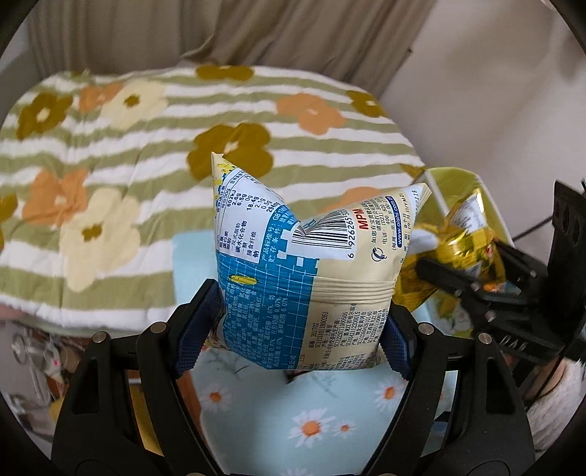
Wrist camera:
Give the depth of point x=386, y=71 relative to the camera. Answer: 108.9 centimeters
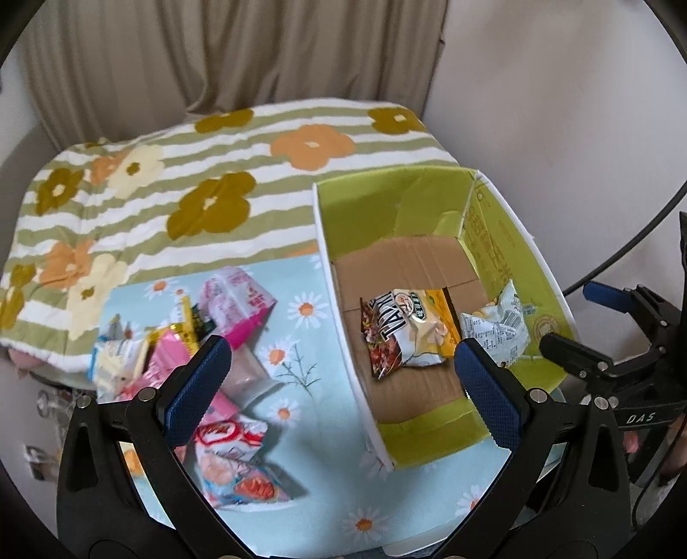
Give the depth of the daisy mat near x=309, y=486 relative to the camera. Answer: 22.2 centimeters
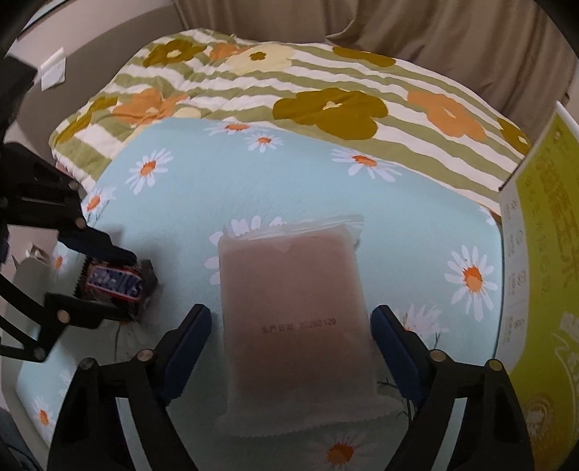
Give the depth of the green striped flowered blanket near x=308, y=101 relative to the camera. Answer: 52.2 centimeters
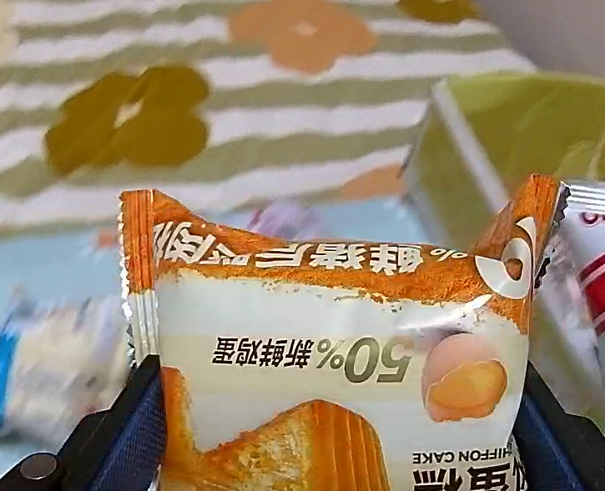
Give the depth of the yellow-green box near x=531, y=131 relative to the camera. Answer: 47.5 centimeters
